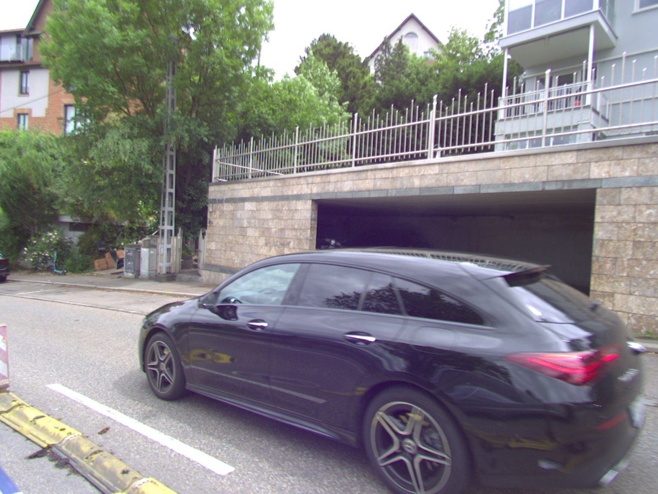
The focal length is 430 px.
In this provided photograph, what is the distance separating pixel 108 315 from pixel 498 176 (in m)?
8.48

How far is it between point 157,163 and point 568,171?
1484cm

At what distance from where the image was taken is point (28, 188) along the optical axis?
18974 millimetres

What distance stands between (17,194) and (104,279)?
229 inches

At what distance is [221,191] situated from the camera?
1404 centimetres

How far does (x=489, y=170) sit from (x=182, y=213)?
12720mm

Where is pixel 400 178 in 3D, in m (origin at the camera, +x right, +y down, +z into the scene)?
(1.52, -1.40, 9.09)

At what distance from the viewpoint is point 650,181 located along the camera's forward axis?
6.15 m

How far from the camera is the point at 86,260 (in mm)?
19643

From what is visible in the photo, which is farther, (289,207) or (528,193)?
(289,207)

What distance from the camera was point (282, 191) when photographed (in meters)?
11.8

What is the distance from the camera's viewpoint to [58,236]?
19575 millimetres

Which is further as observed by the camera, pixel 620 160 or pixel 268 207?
pixel 268 207

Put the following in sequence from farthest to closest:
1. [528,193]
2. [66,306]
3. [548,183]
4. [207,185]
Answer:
1. [207,185]
2. [66,306]
3. [528,193]
4. [548,183]

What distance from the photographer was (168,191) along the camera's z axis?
14887 mm

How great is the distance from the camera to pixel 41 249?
19.6 m

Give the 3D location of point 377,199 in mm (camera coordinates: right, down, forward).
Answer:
(1180, -1135, 10486)

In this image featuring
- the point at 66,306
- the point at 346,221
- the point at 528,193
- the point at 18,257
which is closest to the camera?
the point at 528,193

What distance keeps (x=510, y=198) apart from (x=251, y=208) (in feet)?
23.6

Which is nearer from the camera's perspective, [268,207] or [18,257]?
[268,207]

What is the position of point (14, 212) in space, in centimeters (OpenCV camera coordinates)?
(-1425, -150, 1909)

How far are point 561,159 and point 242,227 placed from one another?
29.4ft

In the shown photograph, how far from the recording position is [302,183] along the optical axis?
11265mm
